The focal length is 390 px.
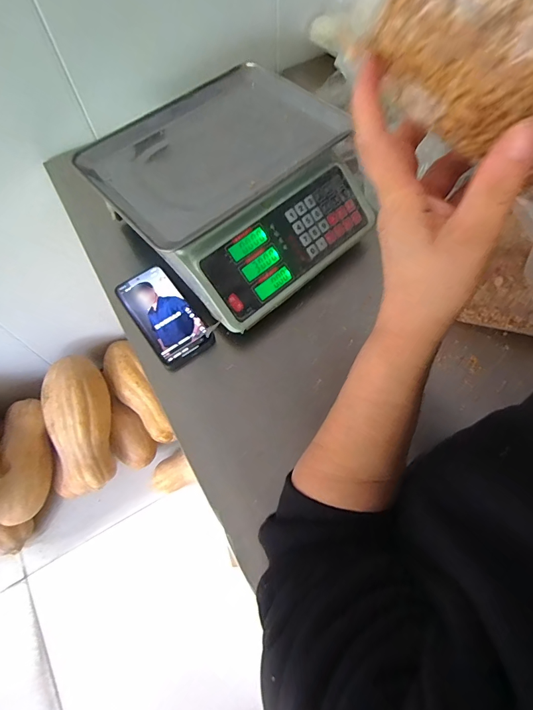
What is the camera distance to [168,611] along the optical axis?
128.5cm

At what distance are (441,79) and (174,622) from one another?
1.53 m

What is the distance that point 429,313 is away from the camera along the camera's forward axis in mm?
202

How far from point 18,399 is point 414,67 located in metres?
1.23

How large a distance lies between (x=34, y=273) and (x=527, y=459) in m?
1.01

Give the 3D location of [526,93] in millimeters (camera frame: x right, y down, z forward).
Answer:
(111, -112, 168)

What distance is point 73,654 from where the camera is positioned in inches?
42.31

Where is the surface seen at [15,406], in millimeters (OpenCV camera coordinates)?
(-691, 142, 1079)

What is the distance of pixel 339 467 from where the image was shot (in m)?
0.24

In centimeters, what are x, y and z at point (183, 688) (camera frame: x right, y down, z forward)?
(-25.3, 102.3, 120.1)

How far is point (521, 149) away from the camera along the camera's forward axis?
0.16 m

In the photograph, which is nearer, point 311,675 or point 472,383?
point 311,675

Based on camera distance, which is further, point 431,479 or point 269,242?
point 269,242

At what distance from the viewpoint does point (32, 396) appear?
3.723ft

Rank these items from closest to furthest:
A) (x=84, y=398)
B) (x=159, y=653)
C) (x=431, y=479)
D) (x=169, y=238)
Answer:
(x=431, y=479) < (x=169, y=238) < (x=84, y=398) < (x=159, y=653)

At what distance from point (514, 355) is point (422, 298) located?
410 mm

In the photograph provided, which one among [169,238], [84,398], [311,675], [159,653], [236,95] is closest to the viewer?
[311,675]

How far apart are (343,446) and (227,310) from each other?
0.31m

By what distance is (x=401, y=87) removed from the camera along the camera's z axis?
0.20 m

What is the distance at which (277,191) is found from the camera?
509mm

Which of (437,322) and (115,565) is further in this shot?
(115,565)

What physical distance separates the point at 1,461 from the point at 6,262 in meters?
0.51

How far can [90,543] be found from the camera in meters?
1.28
